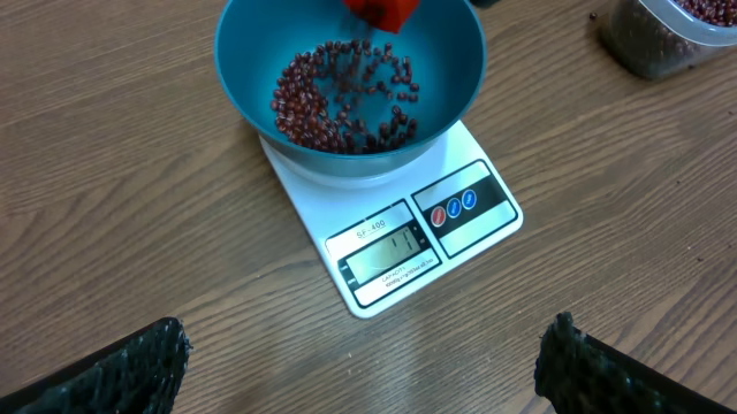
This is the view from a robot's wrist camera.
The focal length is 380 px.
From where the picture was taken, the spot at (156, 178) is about 11.7 inches away.
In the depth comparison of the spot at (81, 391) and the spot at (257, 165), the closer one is the spot at (81, 391).
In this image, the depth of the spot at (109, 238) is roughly 11.0 inches.
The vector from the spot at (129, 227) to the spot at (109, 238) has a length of 0.6 inches.
